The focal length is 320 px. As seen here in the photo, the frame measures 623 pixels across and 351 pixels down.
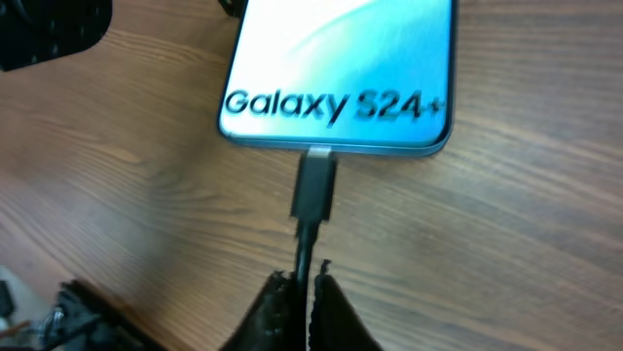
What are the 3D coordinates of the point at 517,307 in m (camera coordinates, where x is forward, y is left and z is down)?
(0.258, -0.172, 0.110)

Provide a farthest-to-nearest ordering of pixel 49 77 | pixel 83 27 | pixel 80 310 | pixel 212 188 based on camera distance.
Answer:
pixel 49 77
pixel 80 310
pixel 212 188
pixel 83 27

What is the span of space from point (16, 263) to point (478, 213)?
2.248 feet

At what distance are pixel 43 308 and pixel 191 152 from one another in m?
0.362

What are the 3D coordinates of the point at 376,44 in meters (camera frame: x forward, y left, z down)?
(0.101, -0.022, -0.041)

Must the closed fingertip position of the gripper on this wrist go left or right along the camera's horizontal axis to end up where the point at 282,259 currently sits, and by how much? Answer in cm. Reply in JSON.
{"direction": "left", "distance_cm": 2.7}

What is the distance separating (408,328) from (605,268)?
160mm

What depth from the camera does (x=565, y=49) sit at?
0.260 meters

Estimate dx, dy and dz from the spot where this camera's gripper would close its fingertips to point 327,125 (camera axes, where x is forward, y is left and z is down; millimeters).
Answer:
(2, -6, -50)

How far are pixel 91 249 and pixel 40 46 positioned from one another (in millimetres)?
382

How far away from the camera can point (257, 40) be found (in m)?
0.111

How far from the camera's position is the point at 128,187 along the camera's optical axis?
43.3 cm

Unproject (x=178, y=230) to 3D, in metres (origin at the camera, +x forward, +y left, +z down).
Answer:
(0.394, 0.162, 0.070)

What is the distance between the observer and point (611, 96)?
24.6cm

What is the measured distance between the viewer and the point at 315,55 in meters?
0.105

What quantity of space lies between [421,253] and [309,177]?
23.2 cm

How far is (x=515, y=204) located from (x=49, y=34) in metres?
0.339

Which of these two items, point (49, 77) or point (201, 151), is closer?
point (201, 151)

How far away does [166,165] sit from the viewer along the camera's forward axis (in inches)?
16.11

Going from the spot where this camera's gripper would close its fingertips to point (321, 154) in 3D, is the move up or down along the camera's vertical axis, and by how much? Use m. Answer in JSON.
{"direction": "up", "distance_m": 0.041}

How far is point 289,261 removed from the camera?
33.5 cm

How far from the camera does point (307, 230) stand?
9.0 centimetres

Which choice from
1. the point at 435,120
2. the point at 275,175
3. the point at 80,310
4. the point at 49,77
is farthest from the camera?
the point at 49,77

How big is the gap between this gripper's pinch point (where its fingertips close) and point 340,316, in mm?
31

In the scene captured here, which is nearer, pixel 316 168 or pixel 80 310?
pixel 316 168

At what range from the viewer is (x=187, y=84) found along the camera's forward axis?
407 millimetres

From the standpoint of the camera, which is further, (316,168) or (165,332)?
(165,332)
